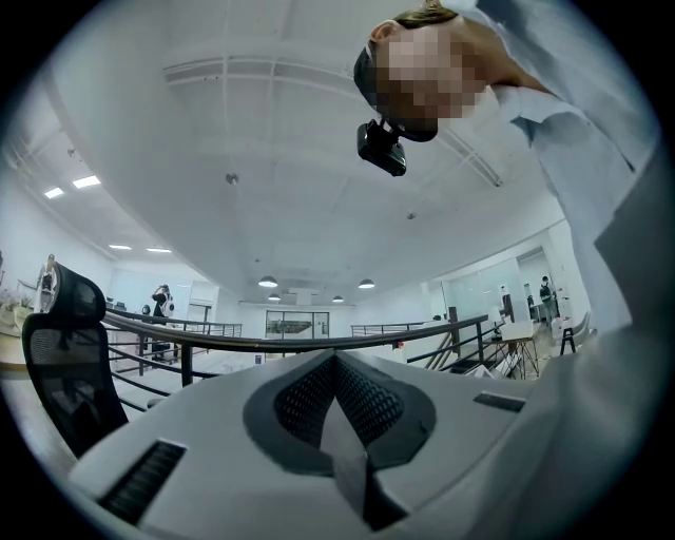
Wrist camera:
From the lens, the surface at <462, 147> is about 1.75 m away.
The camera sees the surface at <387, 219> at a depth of 3.85 m.
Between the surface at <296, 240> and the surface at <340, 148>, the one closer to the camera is the surface at <340, 148>.
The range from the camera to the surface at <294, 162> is 2.32 m.
